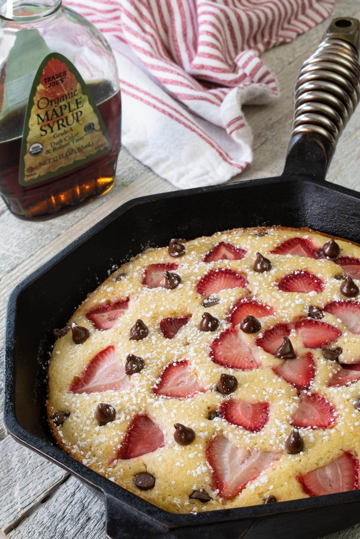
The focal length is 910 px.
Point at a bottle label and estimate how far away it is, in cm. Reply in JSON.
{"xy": [60, 124], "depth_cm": 61.4}
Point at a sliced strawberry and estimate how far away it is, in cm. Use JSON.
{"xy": [235, 465], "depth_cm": 46.5}
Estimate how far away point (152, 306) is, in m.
0.539
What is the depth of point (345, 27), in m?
0.593
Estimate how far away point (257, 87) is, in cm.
72.0
